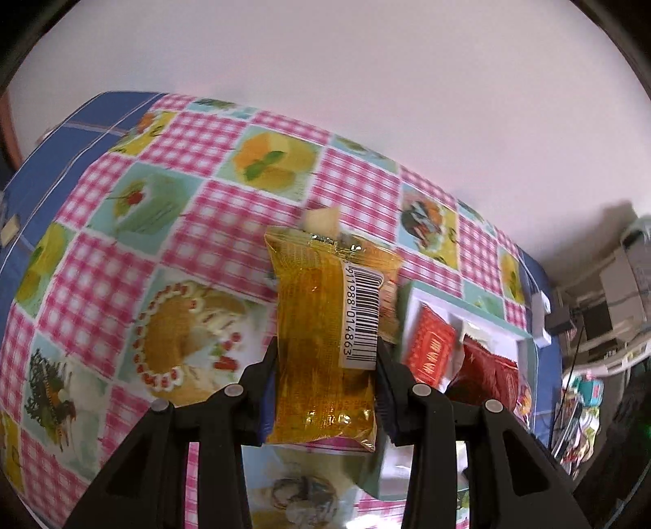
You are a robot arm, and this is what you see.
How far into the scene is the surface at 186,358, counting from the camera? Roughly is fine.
About 18cm from the camera.
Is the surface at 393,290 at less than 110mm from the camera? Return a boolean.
False
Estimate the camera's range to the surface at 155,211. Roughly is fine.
22cm or so.
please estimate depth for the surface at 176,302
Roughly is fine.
19cm from the camera.
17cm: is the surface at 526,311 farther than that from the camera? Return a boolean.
True
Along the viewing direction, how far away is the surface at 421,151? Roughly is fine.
It's 35cm away.
